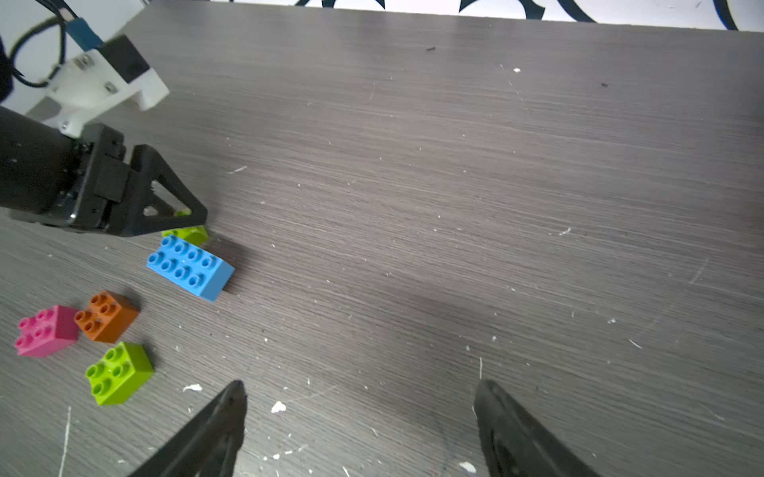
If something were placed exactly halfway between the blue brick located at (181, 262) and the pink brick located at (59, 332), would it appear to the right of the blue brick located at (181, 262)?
no

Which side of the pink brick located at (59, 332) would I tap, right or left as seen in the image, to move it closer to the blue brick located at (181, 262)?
left

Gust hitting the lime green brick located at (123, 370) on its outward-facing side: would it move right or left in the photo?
right

